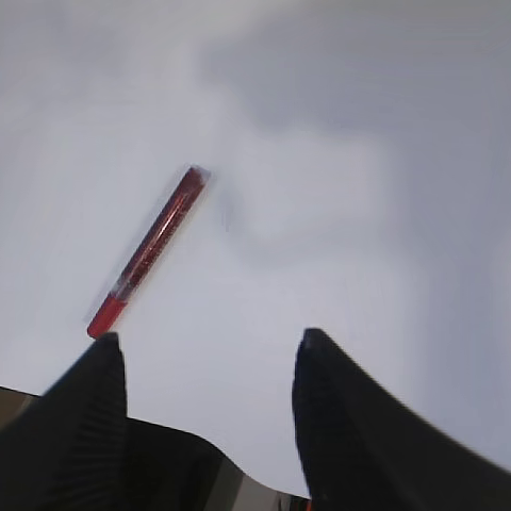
Q: How far is the red pen from the end effector fingertips? Use cm.
A: 21.2 cm
